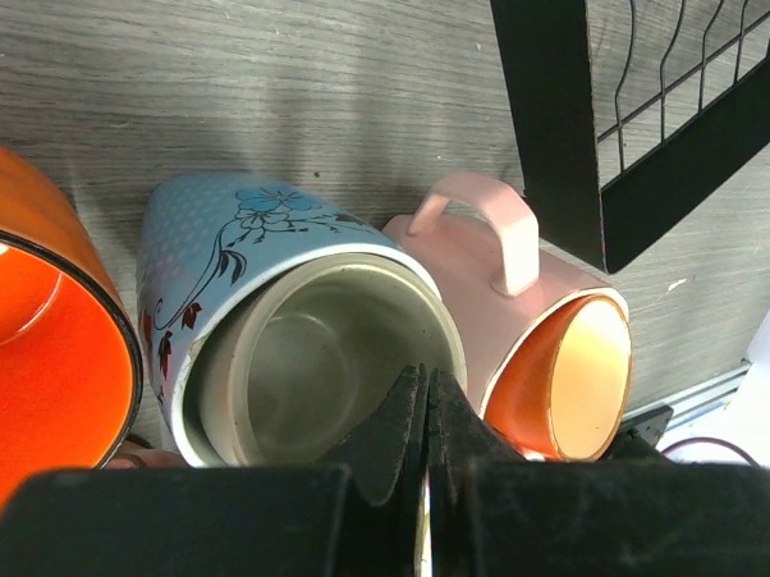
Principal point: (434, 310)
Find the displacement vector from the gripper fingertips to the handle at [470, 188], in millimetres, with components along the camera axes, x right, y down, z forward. (14, -59, 36)
